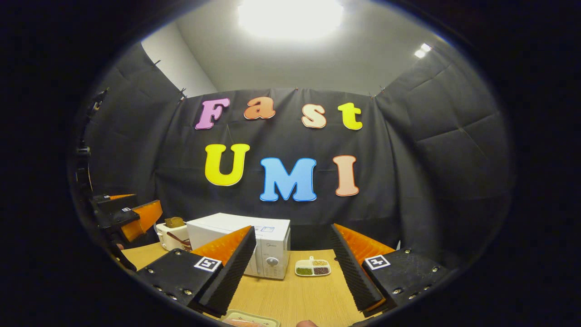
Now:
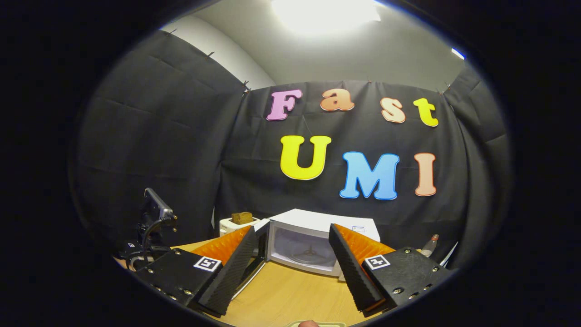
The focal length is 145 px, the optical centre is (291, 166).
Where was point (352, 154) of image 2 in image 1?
[269, 160]
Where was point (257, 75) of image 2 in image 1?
[198, 81]
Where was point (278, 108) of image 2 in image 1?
[206, 117]
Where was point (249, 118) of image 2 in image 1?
[180, 127]
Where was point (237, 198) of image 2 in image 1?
[169, 204]
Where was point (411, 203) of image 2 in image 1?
[333, 203]
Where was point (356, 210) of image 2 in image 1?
[276, 212]
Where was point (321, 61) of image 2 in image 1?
[261, 67]
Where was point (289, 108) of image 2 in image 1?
[216, 117]
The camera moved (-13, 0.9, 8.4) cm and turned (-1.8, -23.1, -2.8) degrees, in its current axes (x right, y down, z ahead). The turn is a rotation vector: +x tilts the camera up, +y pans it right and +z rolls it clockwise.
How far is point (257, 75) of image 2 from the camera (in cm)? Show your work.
Match in image 1: (198, 81)
Lens distortion: too large to triangulate
Estimated depth ≈ 194.6 cm
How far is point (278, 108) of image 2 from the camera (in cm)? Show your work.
Match in image 1: (206, 117)
Lens distortion: too large to triangulate
Estimated depth ≈ 104.9 cm
